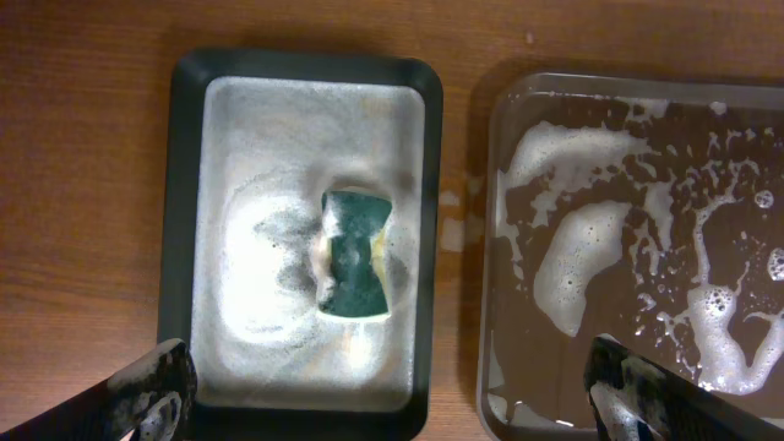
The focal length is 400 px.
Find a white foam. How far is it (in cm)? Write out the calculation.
Location: (583, 251)
Opposite edges: (548, 315), (612, 202)
Size in the image = sqrt((612 - 548)**2 + (315 - 202)**2) = 130 px
True size ~ 10.6 cm
Depth = focal length * true size / size in the image = 400 * 10.6 / 130 = 32.6 cm
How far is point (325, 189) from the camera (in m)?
0.311
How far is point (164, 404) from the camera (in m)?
0.083
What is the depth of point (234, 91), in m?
0.308
